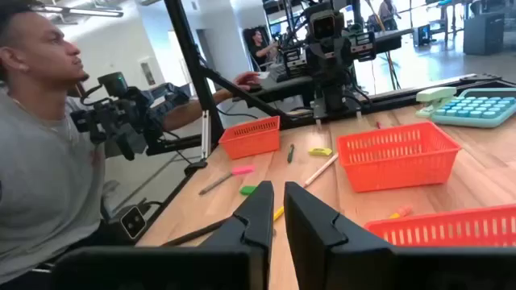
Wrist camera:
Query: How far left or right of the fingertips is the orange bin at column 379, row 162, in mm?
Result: right: 157 millimetres
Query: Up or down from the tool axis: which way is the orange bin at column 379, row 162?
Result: down
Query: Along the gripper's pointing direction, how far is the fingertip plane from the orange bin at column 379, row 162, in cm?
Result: 23.4 centimetres
